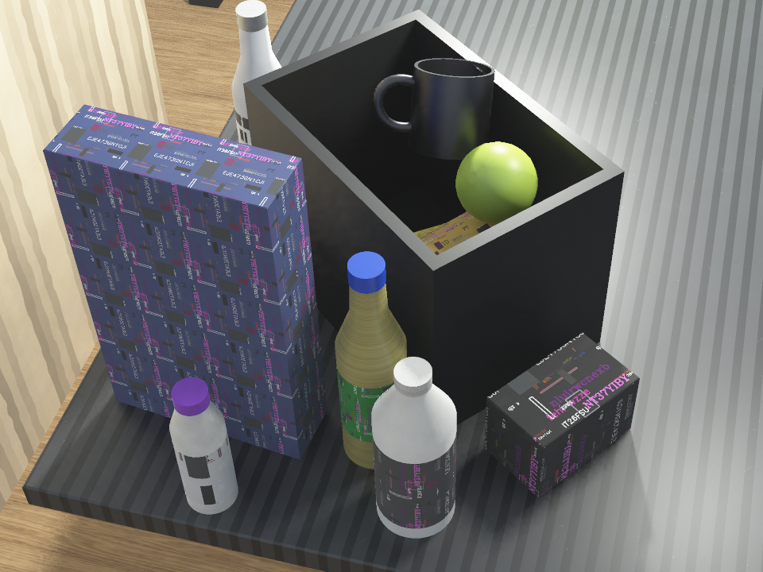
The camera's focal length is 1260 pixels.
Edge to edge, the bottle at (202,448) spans 1.7 in.
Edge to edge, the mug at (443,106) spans 4.3 in.
